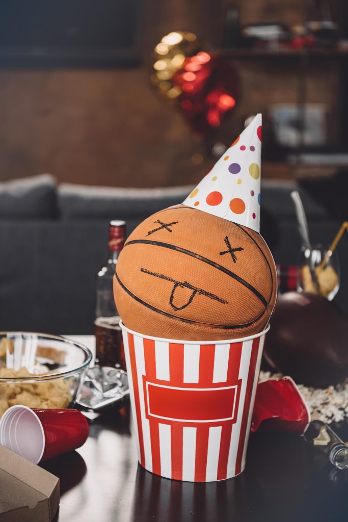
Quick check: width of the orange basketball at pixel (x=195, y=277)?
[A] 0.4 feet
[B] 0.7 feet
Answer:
B
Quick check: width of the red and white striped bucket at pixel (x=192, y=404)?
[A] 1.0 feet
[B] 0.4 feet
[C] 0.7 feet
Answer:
C
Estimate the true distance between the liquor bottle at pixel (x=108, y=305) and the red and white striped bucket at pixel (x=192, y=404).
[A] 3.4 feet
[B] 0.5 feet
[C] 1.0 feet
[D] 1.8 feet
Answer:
D
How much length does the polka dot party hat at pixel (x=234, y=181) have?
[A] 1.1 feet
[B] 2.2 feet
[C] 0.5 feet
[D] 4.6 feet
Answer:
C
